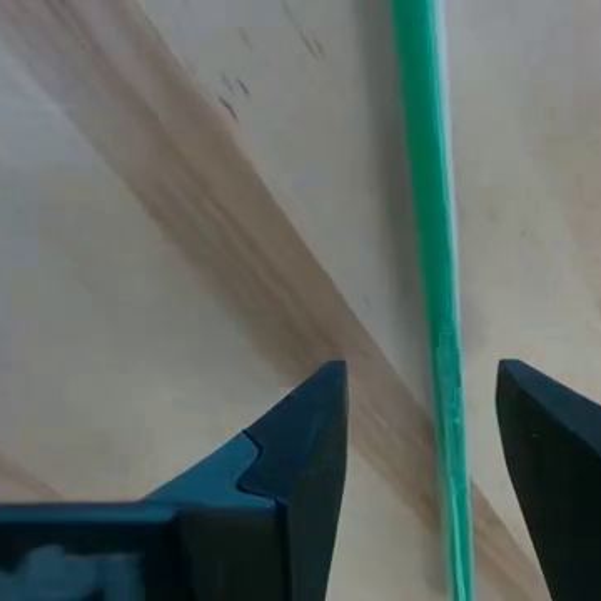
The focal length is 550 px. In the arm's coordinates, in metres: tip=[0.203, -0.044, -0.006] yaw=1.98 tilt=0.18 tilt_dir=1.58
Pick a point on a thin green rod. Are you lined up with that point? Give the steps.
Thin green rod: pixel (433, 286)
Going straight down, the gripper lands at: (425, 366)
Error right in the image ≈ 0.000 m
Error up in the image ≈ 0.018 m
Image right, in the arm's axes = (cos(yaw), sin(yaw)) = (cos(1.98), sin(1.98)) = (-0.398, 0.917)
Image up, in the arm's axes = (-sin(yaw), cos(yaw)) = (-0.917, -0.398)
Move = error right * image right + error up * image up = 0.000 * (-0.398, 0.917) + 0.018 * (-0.917, -0.398) = (-0.017, -0.007) m
Goal = tip + move = (0.203, -0.044) + (-0.017, -0.007) = (0.186, -0.051) m
Distance to move = sqrt((-0.017)^2 + (-0.007)^2) = 0.018 m
Lined up (within 0.02 m)? 0.018 < 0.02, so yes
